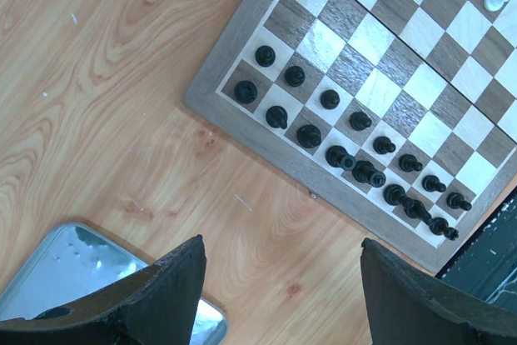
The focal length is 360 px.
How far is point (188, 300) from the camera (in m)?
0.121
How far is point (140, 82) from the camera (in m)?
0.298
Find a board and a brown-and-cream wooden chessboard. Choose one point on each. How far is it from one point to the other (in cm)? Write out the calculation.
Board: pixel (327, 37), depth ≈ 28.6 cm
Brown-and-cream wooden chessboard: pixel (462, 77), depth ≈ 30.9 cm
Offset in the image plane ≈ 12.1 cm
Depth offset = 30.9 − 28.6 = 2.3 cm
Distance = √(offset in the image plane² + depth offset²) = √(12.1² + 2.3²) = 12.3 cm
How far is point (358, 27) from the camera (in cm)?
28.7
